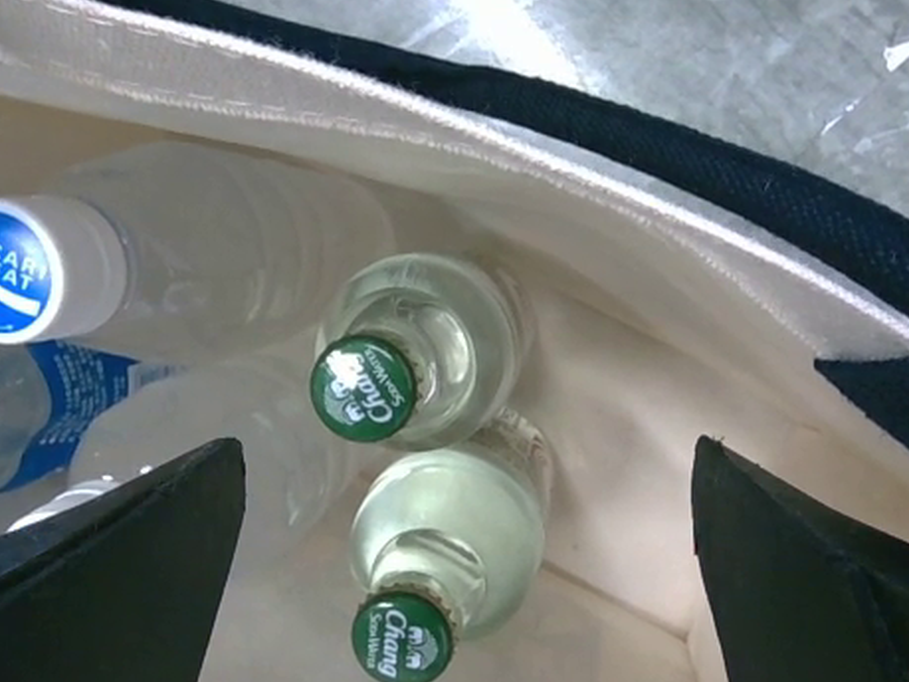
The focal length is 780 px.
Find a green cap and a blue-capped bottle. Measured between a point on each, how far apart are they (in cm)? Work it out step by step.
Green cap: at (403, 633), depth ≈ 19.9 cm
Blue-capped bottle: at (187, 254), depth ≈ 19.8 cm
Offset in the image plane ≈ 11.1 cm
Depth offset = 19.9 - 19.8 = 0.1 cm
Distance = √(offset in the image plane² + depth offset²) = √(11.1² + 0.1²) = 11.1 cm
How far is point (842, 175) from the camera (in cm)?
32.6
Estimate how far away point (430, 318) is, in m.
0.225
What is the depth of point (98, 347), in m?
0.207
